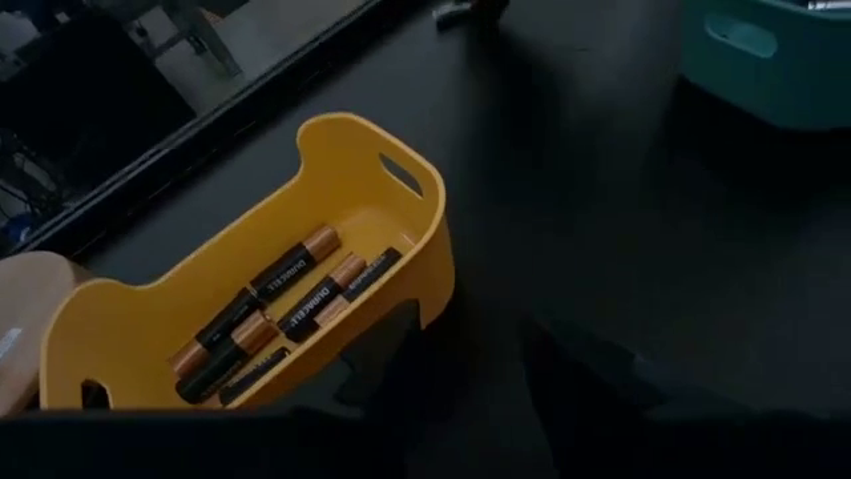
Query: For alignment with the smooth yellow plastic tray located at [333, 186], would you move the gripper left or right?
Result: left
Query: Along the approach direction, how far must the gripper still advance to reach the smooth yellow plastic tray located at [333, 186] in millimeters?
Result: 125
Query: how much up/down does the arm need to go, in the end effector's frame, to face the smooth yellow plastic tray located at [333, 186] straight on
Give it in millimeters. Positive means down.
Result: -6
